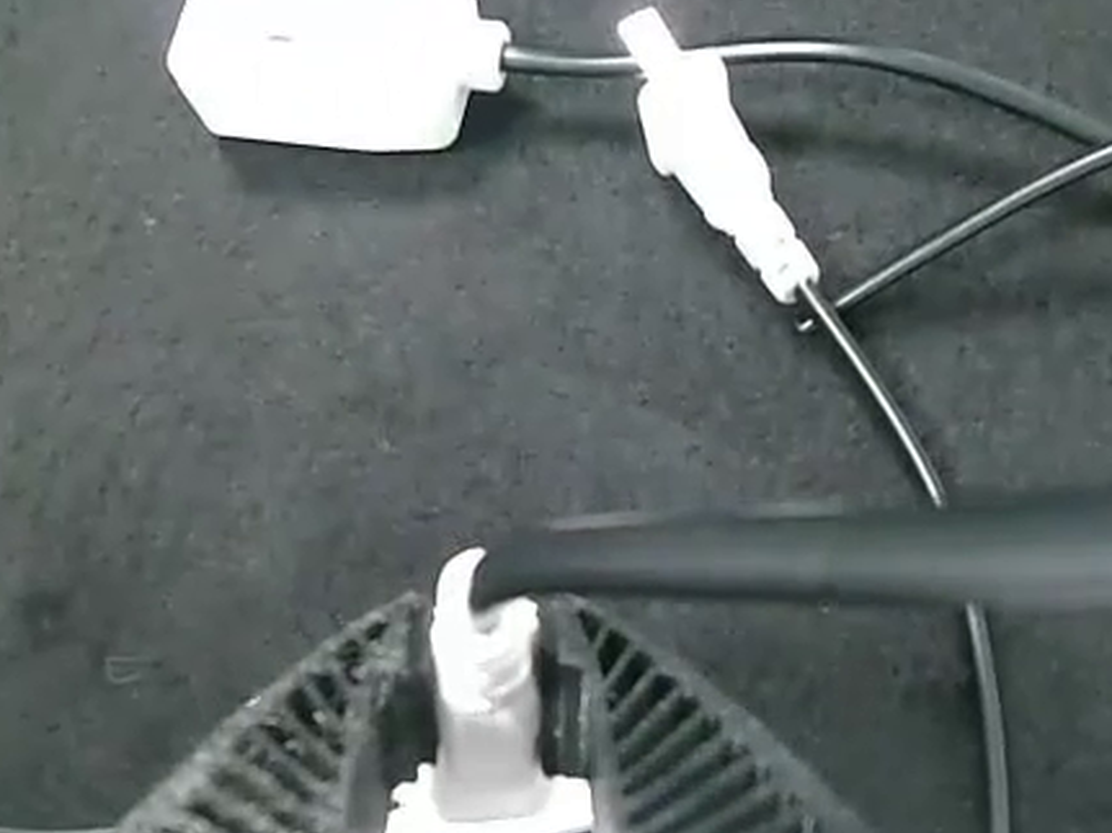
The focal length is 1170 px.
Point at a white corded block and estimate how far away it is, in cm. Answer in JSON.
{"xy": [323, 47], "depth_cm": 19.7}
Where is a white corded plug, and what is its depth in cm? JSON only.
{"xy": [697, 137], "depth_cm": 18.4}
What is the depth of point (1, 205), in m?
0.22
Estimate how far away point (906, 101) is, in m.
0.20
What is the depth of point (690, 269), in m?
0.19
